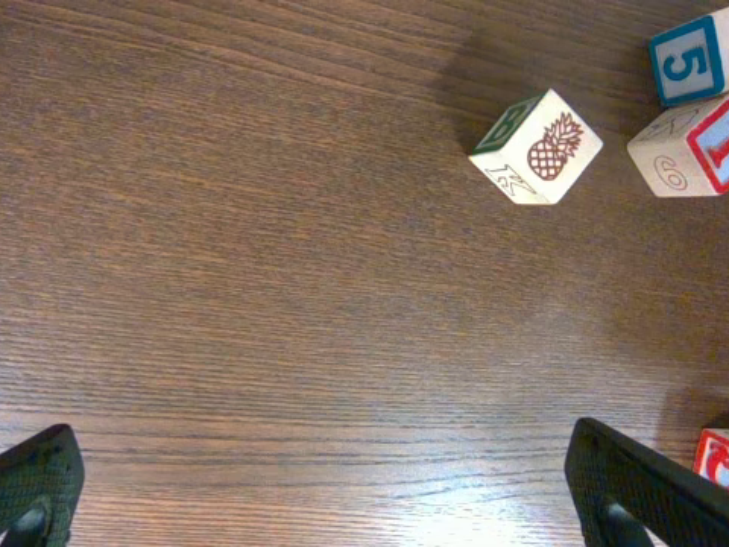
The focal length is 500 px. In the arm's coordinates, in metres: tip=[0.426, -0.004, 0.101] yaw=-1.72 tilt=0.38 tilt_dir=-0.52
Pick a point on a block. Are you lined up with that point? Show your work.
Block: at (541, 145)
Going straight down, the gripper lands at: (286, 329)
Offset right in the picture ≈ 0.091 m
Offset up in the picture ≈ 0.073 m
Picture right, in the arm's axes = (cos(yaw), sin(yaw)) = (cos(-1.72), sin(-1.72)) = (-0.149, -0.989)
Picture up, in the arm's axes = (-sin(yaw), cos(yaw)) = (0.989, -0.149)
Move = offset right * picture right + offset up * picture up = 0.091 * (-0.149, -0.989) + 0.073 * (0.989, -0.149) = (0.059, -0.101) m
Goal = tip + move = (0.426, -0.004) + (0.059, -0.101) = (0.485, -0.105) m
Length of the move = sqrt(0.059^2 + (-0.101)^2) = 0.117 m
Lined up (within 0.02 m)? 0.117 >= 0.02, so no
